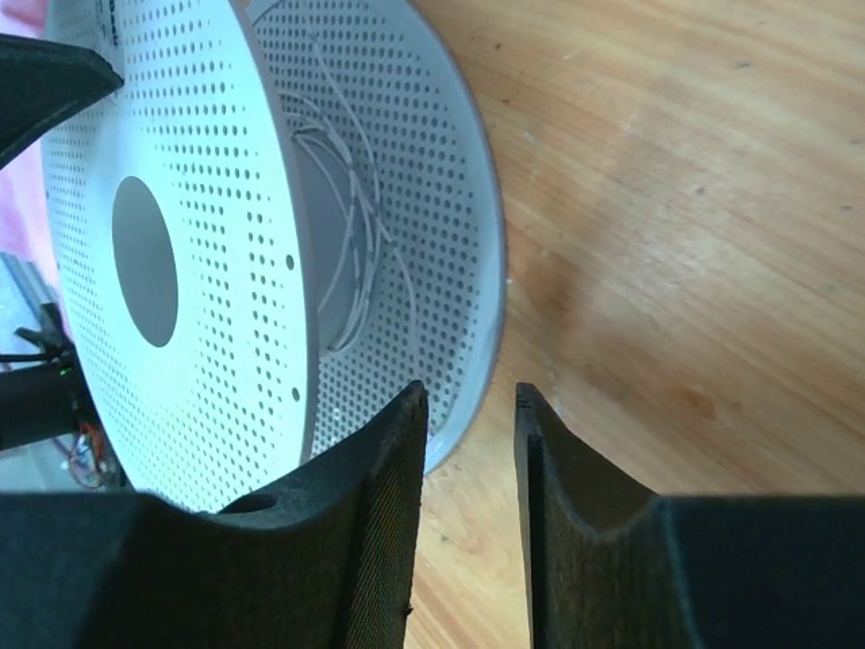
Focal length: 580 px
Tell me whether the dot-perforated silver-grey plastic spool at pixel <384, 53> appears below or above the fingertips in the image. above
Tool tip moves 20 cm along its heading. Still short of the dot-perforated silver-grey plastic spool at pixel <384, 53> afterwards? no
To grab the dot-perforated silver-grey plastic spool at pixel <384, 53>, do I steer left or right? left
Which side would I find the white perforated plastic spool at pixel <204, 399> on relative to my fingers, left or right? left
